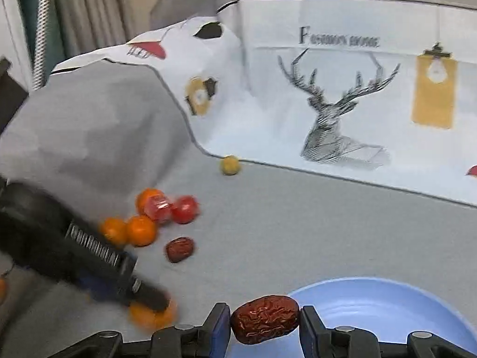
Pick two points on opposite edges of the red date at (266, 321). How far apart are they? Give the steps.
Actual size ≈ 1.9 cm
Edges: (259, 297), (272, 339)
Apparent size = √((272 - 259)² + (339 - 297)²) = 44 px
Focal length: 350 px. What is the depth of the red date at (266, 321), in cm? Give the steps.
Distance = focal length × actual size / apparent size = 350 × 1.9 / 44 = 15.1 cm
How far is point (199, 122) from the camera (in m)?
0.496
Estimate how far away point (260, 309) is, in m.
0.143
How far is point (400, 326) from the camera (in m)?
0.260
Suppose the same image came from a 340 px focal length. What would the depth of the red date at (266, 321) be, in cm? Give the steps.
Distance = focal length × actual size / apparent size = 340 × 1.9 / 44 = 14.7 cm
